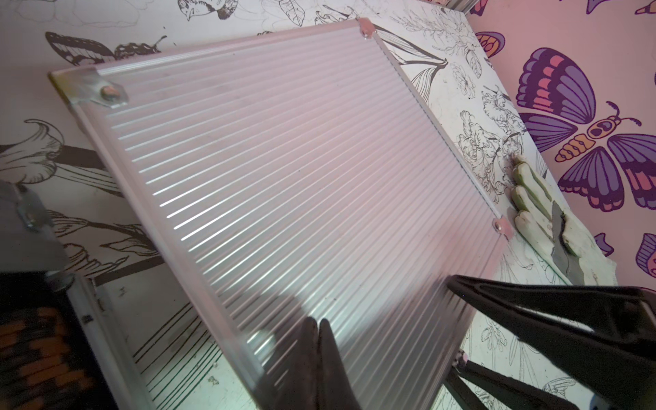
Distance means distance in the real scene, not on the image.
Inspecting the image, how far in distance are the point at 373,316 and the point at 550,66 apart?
58.6 centimetres

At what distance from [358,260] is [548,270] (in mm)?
363

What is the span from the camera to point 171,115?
0.100m

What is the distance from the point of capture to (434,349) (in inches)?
4.61

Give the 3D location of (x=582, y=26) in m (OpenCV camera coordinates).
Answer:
(0.444, -0.273, 0.383)

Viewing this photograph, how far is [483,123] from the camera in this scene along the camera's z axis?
366mm

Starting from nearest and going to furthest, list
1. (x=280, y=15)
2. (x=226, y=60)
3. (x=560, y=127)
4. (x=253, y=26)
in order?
1. (x=226, y=60)
2. (x=253, y=26)
3. (x=280, y=15)
4. (x=560, y=127)

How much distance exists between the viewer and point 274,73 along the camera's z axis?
0.437 ft

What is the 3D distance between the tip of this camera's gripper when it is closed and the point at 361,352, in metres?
0.023

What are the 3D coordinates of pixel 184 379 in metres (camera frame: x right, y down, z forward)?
(-0.071, 0.090, 0.124)

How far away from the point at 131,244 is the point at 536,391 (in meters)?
0.248

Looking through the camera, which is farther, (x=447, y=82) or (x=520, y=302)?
(x=447, y=82)

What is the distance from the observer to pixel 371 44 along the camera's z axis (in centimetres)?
18.5

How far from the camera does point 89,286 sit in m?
0.103

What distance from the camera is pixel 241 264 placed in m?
0.092

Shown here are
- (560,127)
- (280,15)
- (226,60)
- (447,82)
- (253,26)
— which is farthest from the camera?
(560,127)

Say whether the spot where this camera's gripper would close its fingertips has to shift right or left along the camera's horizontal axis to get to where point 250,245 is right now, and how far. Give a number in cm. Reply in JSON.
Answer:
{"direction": "left", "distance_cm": 2.8}

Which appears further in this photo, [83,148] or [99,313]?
[83,148]

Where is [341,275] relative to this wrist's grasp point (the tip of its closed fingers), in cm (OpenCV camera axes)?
(1.1, -1.8, 1.3)

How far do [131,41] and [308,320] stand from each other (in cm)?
21.4

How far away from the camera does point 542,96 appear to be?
17.40 inches

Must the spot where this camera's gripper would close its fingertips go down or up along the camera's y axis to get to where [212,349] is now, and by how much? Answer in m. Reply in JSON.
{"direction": "down", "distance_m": 0.030}

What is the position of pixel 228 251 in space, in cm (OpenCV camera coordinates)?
(-3.5, 1.9, 9.2)

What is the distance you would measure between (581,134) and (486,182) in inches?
10.77

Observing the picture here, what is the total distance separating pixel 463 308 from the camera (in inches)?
5.32

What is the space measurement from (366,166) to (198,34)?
0.581 ft

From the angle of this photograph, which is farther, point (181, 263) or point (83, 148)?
point (83, 148)
